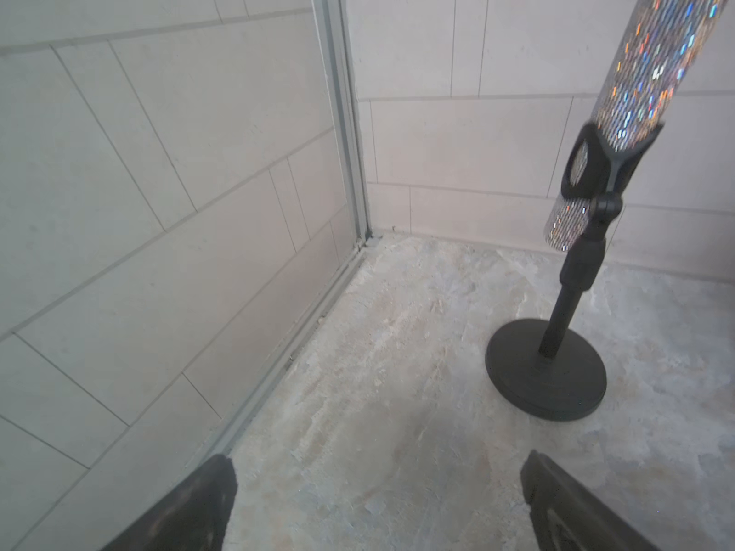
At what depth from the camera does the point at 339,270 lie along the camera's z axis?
0.509 m

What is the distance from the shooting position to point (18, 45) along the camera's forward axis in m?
0.188

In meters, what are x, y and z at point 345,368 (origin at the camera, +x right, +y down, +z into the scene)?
(-0.025, 0.100, 0.348)

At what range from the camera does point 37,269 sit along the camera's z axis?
0.208 meters

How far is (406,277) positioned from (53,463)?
382 mm

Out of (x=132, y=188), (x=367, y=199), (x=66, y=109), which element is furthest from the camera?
(x=367, y=199)

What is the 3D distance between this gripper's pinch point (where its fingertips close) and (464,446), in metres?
0.213

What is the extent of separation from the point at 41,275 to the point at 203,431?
0.209 m

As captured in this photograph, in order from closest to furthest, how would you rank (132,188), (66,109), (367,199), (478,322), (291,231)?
(66,109) < (132,188) < (478,322) < (291,231) < (367,199)

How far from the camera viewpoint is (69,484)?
240mm

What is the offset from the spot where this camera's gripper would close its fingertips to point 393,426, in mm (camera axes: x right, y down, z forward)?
(21, 82, 197)

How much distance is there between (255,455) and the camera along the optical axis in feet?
0.951

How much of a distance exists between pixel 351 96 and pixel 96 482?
0.492 m

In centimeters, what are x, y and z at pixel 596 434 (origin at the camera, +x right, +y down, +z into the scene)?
(20.2, 13.1, 25.7)

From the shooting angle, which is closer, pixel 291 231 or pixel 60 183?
pixel 60 183

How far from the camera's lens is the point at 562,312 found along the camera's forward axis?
26.4 cm

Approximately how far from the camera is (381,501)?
24.5cm

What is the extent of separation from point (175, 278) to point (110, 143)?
107mm

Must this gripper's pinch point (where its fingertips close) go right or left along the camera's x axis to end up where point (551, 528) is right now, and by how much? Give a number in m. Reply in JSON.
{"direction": "right", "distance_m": 0.043}

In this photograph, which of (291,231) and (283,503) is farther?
(291,231)

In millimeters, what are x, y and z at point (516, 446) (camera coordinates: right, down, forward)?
(132, 142, 260)

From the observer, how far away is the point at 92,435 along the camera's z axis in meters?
0.248

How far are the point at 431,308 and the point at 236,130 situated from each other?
0.939 feet

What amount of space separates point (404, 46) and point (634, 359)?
0.448 meters

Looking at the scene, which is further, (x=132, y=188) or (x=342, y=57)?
(x=342, y=57)

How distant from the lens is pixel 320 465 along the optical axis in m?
0.274

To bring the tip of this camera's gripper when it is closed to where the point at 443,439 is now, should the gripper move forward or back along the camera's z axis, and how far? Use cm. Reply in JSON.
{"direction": "forward", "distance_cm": 18.1}
